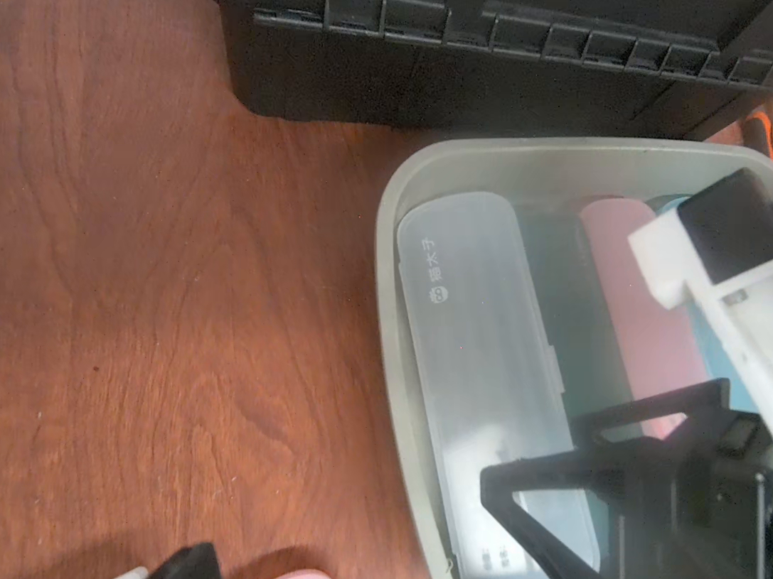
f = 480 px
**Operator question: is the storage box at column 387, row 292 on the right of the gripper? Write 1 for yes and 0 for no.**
0

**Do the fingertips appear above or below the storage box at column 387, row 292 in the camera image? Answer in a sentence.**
In the camera image, the fingertips are below the storage box at column 387, row 292.

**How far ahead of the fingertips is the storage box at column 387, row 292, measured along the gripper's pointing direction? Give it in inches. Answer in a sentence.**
In the pointing direction, the distance still to close between the jaws and the storage box at column 387, row 292 is 5.7 inches.

